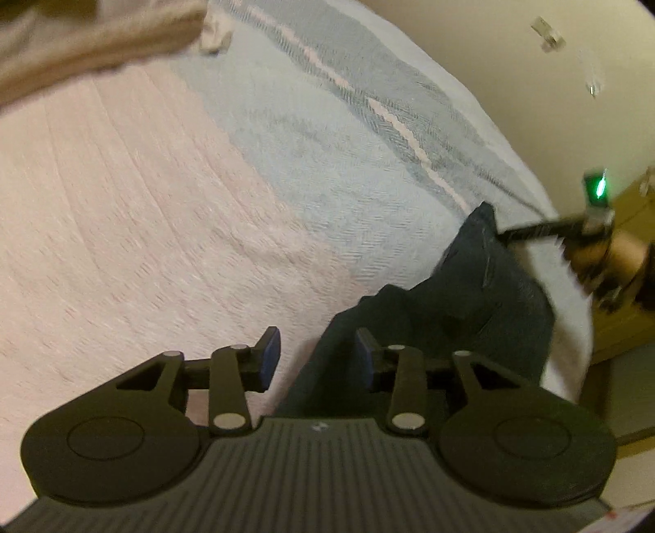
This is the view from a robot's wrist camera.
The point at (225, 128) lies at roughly 277 millimetres from the camera.
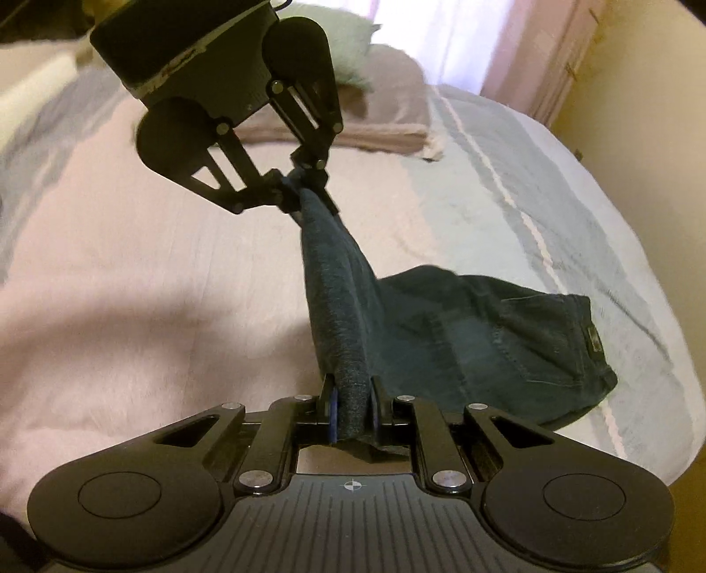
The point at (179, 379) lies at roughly 328 millimetres from the camera.
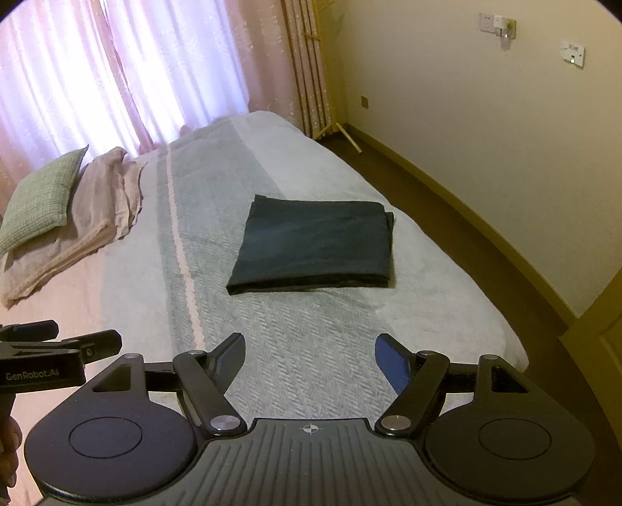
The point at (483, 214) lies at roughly 1347 millimetres from the camera.
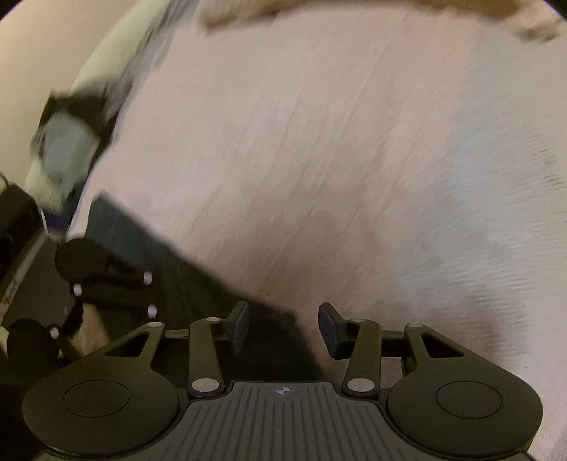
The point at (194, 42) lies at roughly 482 millimetres from the camera.
